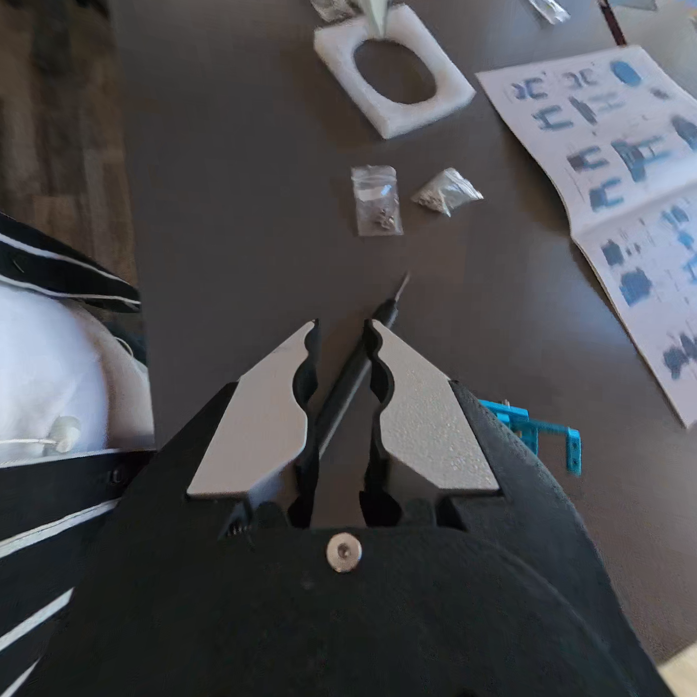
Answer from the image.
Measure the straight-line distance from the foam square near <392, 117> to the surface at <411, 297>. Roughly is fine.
17 cm
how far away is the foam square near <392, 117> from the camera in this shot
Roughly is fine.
26 cm
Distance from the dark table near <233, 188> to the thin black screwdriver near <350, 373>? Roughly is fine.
17 cm
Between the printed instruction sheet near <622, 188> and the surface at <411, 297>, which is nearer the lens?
the surface at <411, 297>
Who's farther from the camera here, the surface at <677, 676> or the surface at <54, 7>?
the surface at <54, 7>
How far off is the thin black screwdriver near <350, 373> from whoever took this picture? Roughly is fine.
21 cm
